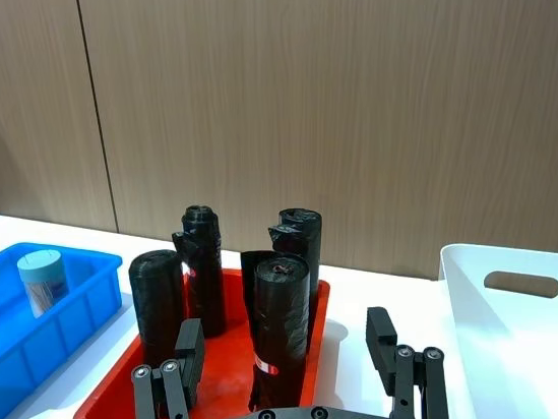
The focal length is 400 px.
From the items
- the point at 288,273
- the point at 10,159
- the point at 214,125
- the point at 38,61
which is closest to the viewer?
the point at 288,273

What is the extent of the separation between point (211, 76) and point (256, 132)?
0.350 feet

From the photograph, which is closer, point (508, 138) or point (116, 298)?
point (508, 138)

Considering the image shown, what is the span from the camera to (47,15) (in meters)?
0.636

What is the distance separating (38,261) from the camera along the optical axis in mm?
495

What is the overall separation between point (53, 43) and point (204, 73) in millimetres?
280

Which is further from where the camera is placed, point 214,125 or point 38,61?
point 38,61

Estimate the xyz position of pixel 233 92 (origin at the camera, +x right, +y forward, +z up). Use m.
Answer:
(-0.068, 0.593, 0.175)

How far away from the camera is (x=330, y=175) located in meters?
0.596

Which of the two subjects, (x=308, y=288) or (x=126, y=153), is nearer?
(x=308, y=288)

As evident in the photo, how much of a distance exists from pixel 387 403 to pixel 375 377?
3.3 cm

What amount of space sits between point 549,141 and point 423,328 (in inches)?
11.00

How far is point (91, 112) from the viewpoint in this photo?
681 mm

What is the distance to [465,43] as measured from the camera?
1.571ft

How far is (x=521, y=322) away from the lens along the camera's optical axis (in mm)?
475

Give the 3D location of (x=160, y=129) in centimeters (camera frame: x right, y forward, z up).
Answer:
(-19.6, 65.5, 13.2)

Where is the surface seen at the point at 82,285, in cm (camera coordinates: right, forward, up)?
(-23.3, 47.3, -9.0)

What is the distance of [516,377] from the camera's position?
43.0cm

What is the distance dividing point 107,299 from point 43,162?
390 mm

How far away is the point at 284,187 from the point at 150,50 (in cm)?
29.5

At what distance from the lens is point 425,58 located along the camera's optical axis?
498 millimetres

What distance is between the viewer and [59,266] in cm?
50.6

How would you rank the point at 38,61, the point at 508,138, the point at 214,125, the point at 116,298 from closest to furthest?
1. the point at 508,138
2. the point at 116,298
3. the point at 214,125
4. the point at 38,61
